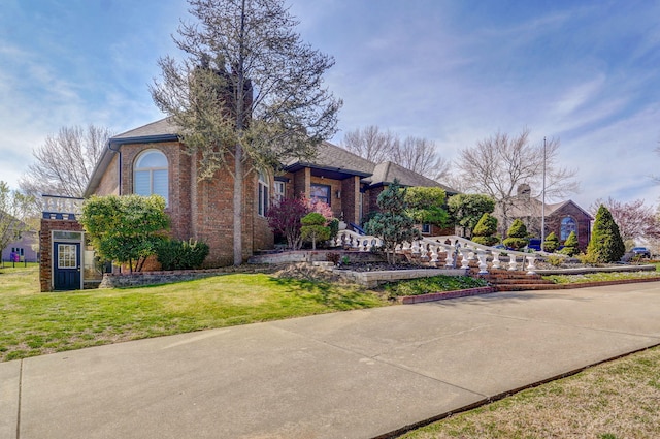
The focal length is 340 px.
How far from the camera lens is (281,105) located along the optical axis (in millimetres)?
12578

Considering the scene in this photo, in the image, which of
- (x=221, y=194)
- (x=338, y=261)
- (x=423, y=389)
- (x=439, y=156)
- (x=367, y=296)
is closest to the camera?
(x=423, y=389)

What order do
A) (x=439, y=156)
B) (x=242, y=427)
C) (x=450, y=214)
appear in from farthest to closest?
(x=439, y=156) > (x=450, y=214) > (x=242, y=427)

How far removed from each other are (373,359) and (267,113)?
10672 mm

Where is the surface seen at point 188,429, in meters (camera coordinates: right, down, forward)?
(-1.05, 1.56, 2.55)

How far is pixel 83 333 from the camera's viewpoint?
526 cm

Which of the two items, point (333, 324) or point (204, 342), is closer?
point (204, 342)

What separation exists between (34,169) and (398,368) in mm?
37226

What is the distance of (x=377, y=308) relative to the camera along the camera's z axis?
7.41m

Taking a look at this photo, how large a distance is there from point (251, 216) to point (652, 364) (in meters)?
12.7

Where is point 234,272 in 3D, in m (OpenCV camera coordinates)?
(-3.20, 1.76, 11.49)

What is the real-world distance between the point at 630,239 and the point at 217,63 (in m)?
41.0

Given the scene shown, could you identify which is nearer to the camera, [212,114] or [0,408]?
[0,408]

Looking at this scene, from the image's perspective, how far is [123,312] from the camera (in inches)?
255

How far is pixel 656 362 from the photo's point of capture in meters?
3.84

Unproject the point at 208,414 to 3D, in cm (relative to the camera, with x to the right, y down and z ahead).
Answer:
(-98, 157, 277)

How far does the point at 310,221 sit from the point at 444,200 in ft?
42.6

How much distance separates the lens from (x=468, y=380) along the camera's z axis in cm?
338

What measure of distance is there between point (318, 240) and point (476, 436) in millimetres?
11205

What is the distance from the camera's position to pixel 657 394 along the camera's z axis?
3.02 meters

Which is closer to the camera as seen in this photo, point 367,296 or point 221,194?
point 367,296

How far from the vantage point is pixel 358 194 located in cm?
1991

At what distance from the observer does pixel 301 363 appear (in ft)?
13.1
